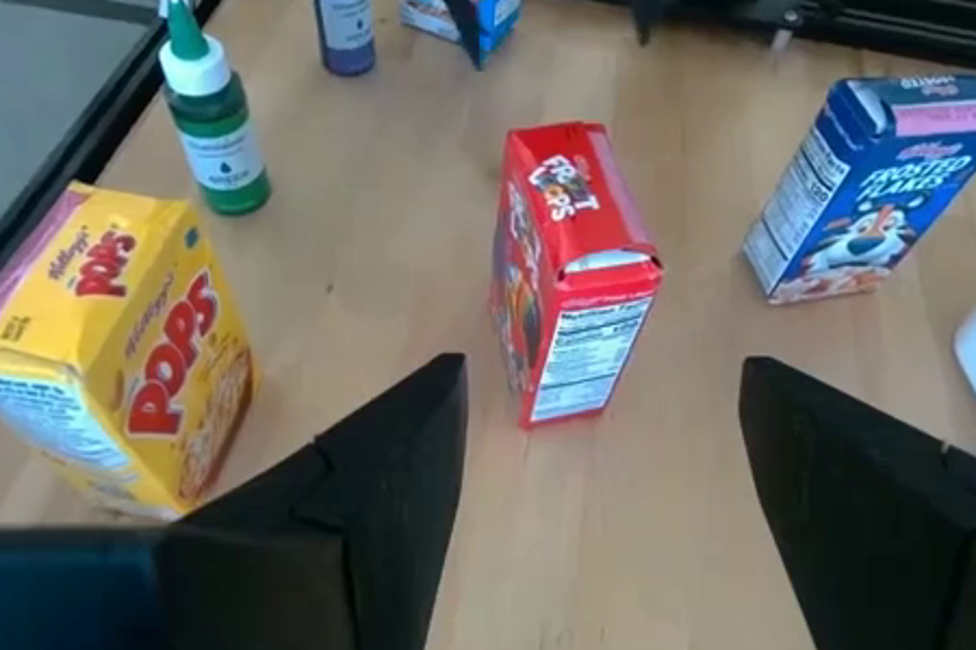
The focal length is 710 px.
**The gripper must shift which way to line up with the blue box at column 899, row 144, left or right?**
right

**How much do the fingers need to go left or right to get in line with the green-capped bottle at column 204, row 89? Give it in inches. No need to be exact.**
left 6 in

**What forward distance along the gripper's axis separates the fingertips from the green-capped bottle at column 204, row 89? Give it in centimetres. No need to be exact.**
23 cm

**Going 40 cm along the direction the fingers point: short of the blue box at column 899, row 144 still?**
no

